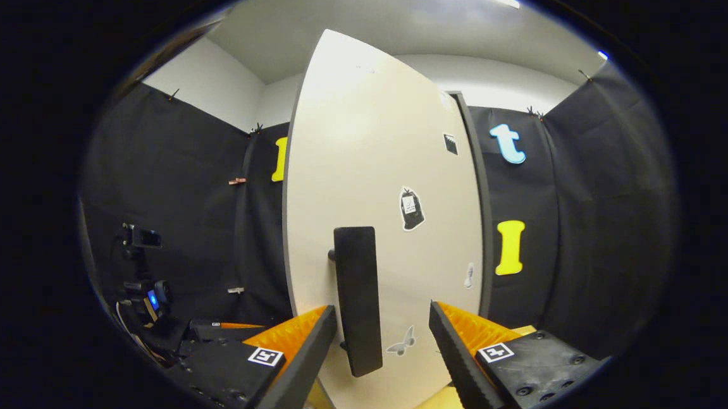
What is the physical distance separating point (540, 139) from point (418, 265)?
1.197m

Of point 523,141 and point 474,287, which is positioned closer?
point 474,287

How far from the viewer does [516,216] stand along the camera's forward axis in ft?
2.475

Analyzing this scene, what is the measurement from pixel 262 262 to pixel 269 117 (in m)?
1.090

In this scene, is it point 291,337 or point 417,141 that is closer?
point 291,337

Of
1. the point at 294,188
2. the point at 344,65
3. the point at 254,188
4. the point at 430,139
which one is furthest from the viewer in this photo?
the point at 254,188

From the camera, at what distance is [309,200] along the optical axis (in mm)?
146

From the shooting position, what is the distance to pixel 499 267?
739 millimetres

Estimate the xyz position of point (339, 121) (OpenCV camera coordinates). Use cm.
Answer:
(-2.3, -8.9, 17.5)

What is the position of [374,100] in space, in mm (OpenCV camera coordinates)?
(10, -140, 210)

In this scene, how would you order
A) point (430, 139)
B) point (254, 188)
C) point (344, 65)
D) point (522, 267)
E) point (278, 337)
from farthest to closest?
point (254, 188)
point (522, 267)
point (430, 139)
point (344, 65)
point (278, 337)

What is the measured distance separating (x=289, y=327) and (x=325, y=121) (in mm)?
184

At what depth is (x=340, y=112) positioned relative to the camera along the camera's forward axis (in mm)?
177

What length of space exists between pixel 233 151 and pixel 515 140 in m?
1.645

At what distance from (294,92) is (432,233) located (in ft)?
4.954

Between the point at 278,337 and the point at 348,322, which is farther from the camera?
the point at 348,322

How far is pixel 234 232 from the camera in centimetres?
96.6

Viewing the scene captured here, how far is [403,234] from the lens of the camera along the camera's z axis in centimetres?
19.9

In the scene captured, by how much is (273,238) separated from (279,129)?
0.745m

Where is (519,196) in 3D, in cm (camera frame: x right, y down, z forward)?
(74.1, -5.7, 76.4)

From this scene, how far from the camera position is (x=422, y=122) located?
26.5 cm

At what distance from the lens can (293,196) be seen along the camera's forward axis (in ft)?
0.455

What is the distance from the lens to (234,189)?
1.032 metres
